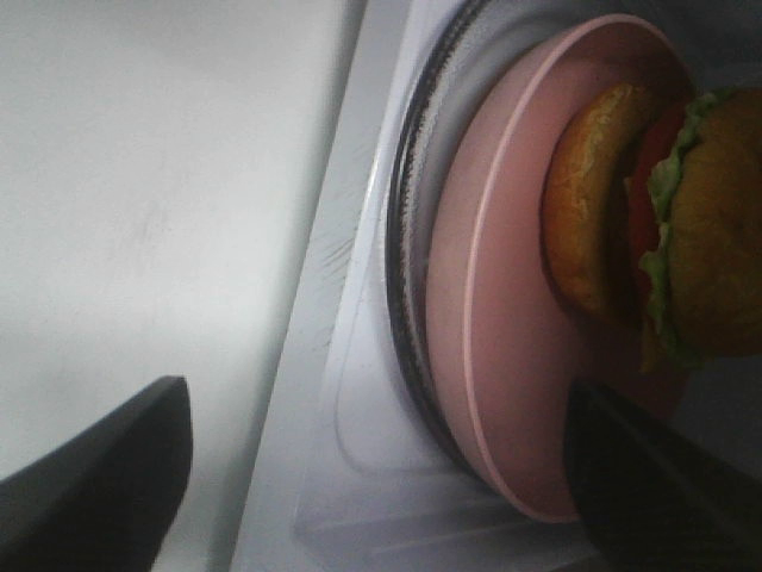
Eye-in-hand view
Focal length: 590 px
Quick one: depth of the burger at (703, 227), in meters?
0.223m.

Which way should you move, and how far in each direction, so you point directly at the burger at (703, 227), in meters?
0.122m to the right, 0.005m up.

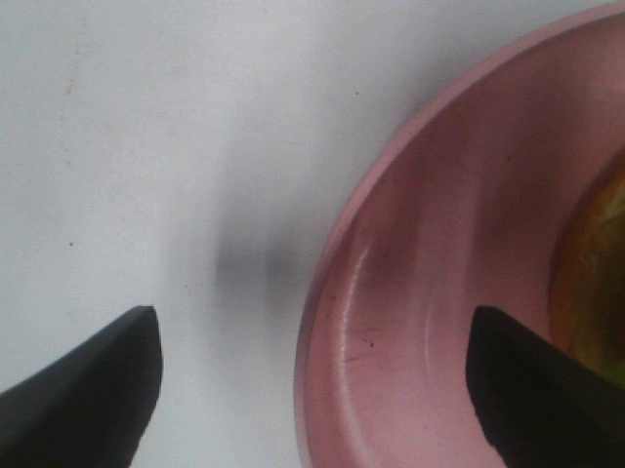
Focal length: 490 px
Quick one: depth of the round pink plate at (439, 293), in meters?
0.158m.

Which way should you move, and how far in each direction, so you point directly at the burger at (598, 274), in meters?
0.086m to the right, 0.003m up.

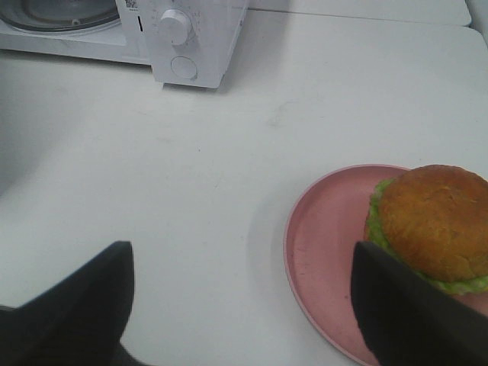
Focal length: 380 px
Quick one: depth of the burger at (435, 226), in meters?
0.259m.

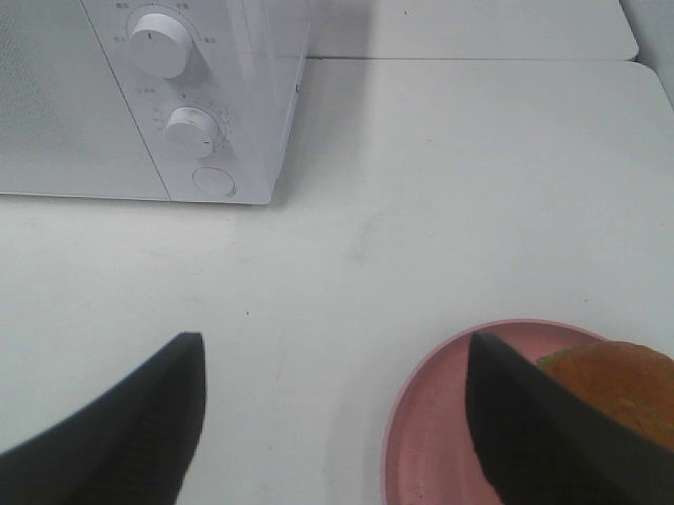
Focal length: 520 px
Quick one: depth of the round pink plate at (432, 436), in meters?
0.355m.

